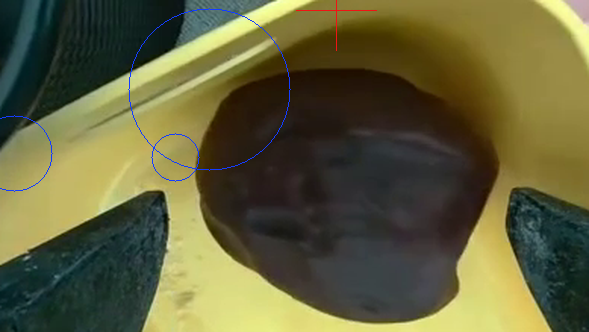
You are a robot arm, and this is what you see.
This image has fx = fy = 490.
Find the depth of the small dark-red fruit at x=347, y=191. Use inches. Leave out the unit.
4
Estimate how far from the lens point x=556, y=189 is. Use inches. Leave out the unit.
5
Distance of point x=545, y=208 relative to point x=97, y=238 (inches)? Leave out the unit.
3
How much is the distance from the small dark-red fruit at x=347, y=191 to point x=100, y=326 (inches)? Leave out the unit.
2
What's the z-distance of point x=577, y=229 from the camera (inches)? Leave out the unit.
3
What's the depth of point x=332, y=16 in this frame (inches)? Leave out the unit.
4
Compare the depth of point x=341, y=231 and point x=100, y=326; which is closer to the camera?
point x=100, y=326
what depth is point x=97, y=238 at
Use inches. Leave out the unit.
3
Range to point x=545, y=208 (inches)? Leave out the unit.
4
